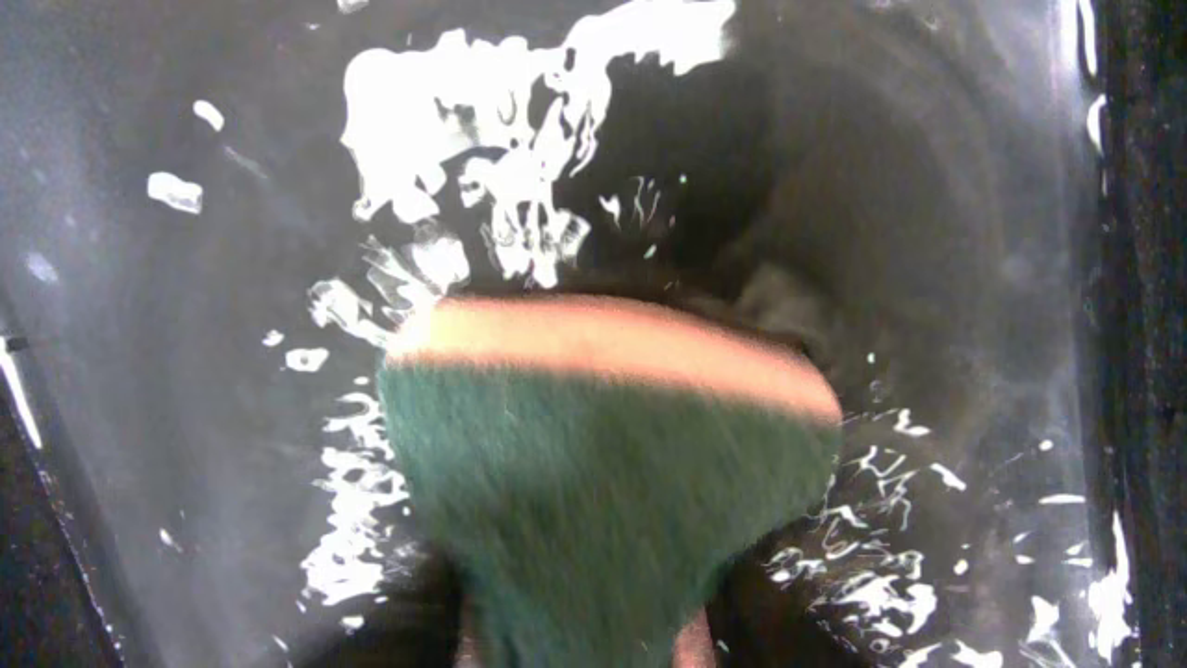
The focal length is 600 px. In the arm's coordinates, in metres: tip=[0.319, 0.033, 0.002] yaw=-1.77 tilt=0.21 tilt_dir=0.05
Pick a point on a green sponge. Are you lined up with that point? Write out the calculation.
Green sponge: at (612, 466)
Where the gripper would land: (586, 552)
Offset right in the image ~ 0.004 m
Offset up in the image ~ 0.020 m
Image right, in the arm's axes = (cos(yaw), sin(yaw)) = (cos(-1.77), sin(-1.77)) = (-0.198, -0.980)
Image up, in the arm's axes = (-sin(yaw), cos(yaw)) = (0.980, -0.198)
Move = offset right * image right + offset up * image up = 0.004 * (-0.198, -0.980) + 0.020 * (0.980, -0.198) = (0.019, -0.008) m
Target = tip + move = (0.319, 0.033) + (0.019, -0.008) = (0.338, 0.025) m
Length of the move = sqrt(0.019**2 + (-0.008)**2) = 0.021 m
Lined up (within 0.02 m)? 0.021 >= 0.02, so no
